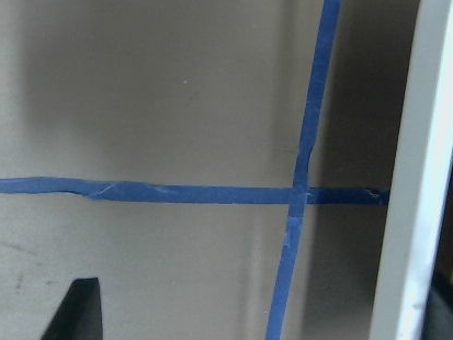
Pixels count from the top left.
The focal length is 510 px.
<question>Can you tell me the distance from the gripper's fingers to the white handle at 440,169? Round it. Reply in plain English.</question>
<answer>0.07 m.</answer>
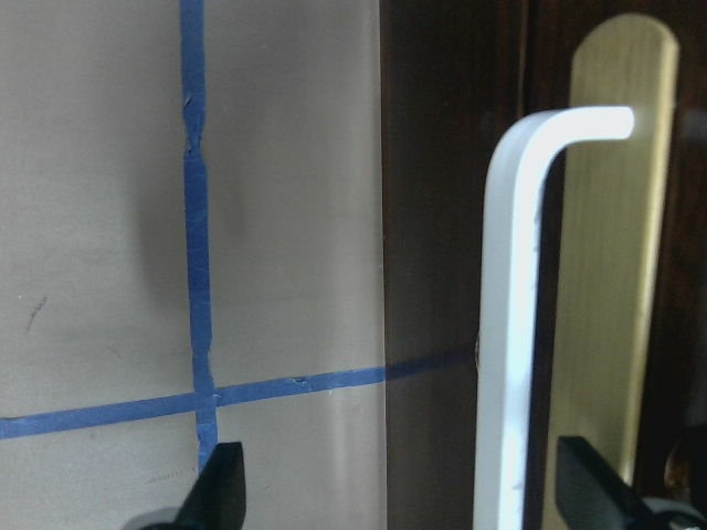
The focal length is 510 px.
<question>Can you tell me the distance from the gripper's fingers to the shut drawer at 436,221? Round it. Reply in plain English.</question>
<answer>0.10 m.</answer>
